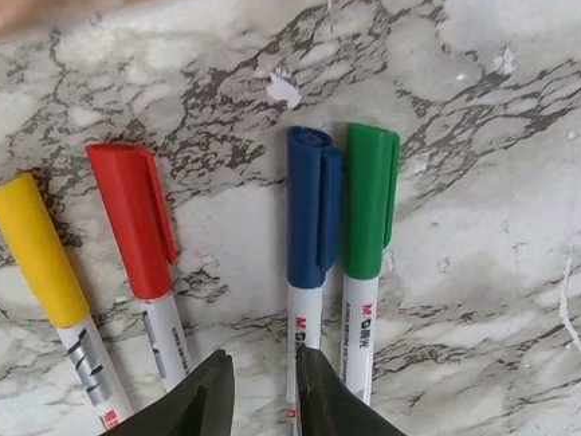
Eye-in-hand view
(1) Measuring how far the blue cap at (315, 162) is from the yellow cap at (18, 207), with the tape's end hooked on the blue cap at (315, 162), which way does the tape run across the photo: right or left?
Solution: left
(2) After mirroring the image left-to-right, would the yellow cap at (18, 207) sit to the left or right of the blue cap at (315, 162)?
Solution: right
